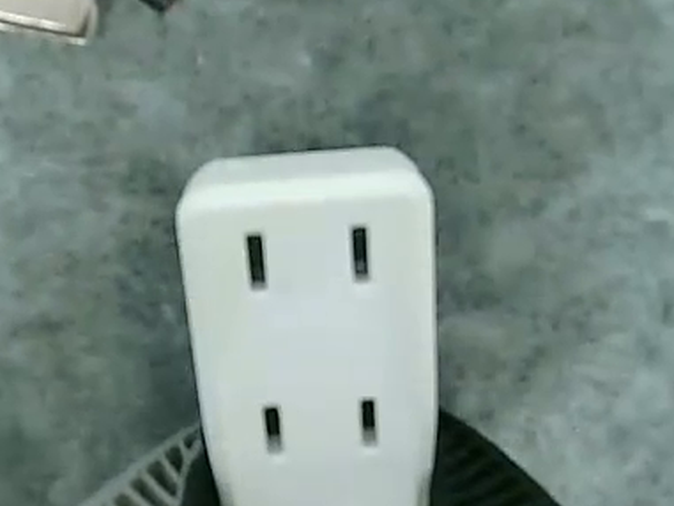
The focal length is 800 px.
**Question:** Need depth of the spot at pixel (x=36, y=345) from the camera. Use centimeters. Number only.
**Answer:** 12.6

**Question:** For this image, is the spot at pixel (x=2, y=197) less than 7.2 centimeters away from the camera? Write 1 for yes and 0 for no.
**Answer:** 0

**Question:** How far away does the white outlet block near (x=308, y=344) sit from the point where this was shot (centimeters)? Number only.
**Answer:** 9.8

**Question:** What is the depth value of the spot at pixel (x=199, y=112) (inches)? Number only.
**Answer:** 4.6

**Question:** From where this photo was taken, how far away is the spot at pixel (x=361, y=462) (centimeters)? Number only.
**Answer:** 10.4

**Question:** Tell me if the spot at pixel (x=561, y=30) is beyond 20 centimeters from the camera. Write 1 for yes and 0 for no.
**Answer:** 0

